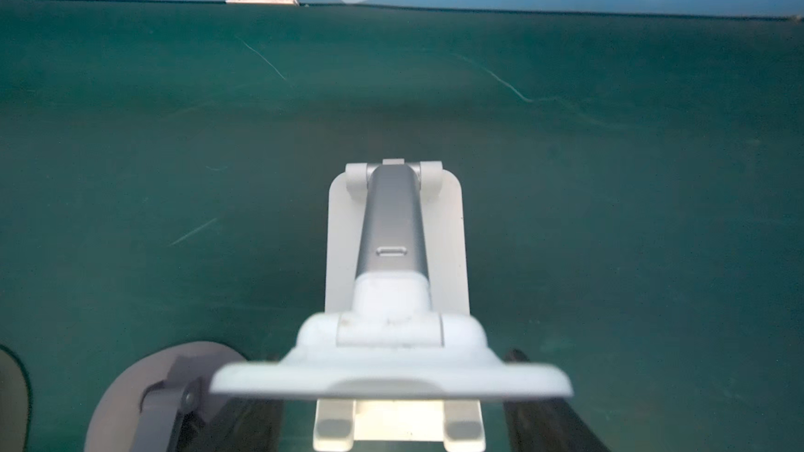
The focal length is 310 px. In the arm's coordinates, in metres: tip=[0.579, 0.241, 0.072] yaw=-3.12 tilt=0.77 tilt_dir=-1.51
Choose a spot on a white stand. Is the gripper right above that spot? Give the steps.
White stand: pixel (396, 245)
Where the gripper would land: (381, 370)
Gap right in the image ≈ 0.005 m
Gap up in the image ≈ 0.034 m
Image right, in the arm's axes = (cos(yaw), sin(yaw)) = (cos(-3.12), sin(-3.12)) = (-1.000, -0.022)
Image up, in the arm's axes = (-sin(yaw), cos(yaw)) = (0.022, -1.000)
Move = gap right · image right + gap up · image up = 0.005 · (-1.000, -0.022) + 0.034 · (0.022, -1.000) = (-0.004, -0.034) m
Target = tip + move = (0.579, 0.241) + (-0.004, -0.034) = (0.575, 0.207) m
Length of the move = √((-0.004)² + (-0.034)²) = 0.034 m
Lined up (within 0.02 m)? 0.034 ≥ 0.02, so no
